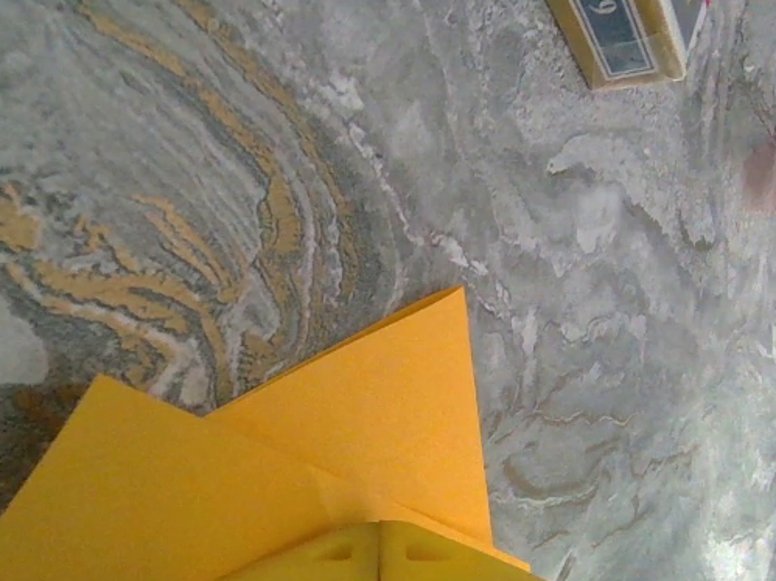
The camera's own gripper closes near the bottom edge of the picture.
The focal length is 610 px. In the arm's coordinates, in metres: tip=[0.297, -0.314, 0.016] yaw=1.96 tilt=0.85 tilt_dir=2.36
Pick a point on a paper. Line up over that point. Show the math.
Paper: pixel (328, 452)
Spot straight below the gripper: (356, 549)
Offset right in the image ≈ -0.008 m
Offset up in the image ≈ 0.020 m
Image right, in the arm's axes = (cos(yaw), sin(yaw)) = (cos(1.96), sin(1.96)) = (-0.379, 0.925)
Image up, in the arm's axes = (-sin(yaw), cos(yaw)) = (-0.925, -0.379)
Move = offset right * image right + offset up * image up = -0.008 * (-0.379, 0.925) + 0.020 * (-0.925, -0.379) = (-0.015, -0.015) m
New position = tip + move = (0.297, -0.314) + (-0.015, -0.015) = (0.282, -0.329) m
Length of the move = sqrt((-0.015)^2 + (-0.015)^2) = 0.021 m
Lined up to begin with (within 0.02 m)? 0.021 >= 0.02, so no
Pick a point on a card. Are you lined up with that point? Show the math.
Card: pixel (630, 8)
Spot straight below the gripper: (356, 549)
Offset right in the image ≈ 0.053 m
Offset up in the image ≈ 0.089 m
Image right, in the arm's axes = (cos(yaw), sin(yaw)) = (cos(1.96), sin(1.96)) = (-0.379, 0.925)
Image up, in the arm's axes = (-sin(yaw), cos(yaw)) = (-0.925, -0.379)
Move = offset right * image right + offset up * image up = 0.053 * (-0.379, 0.925) + 0.089 * (-0.925, -0.379) = (-0.102, 0.015) m
New position = tip + move = (0.297, -0.314) + (-0.102, 0.015) = (0.195, -0.299) m
Length of the move = sqrt((-0.102)^2 + 0.015^2) = 0.103 m
Lined up (within 0.02 m)? 0.103 >= 0.02, so no
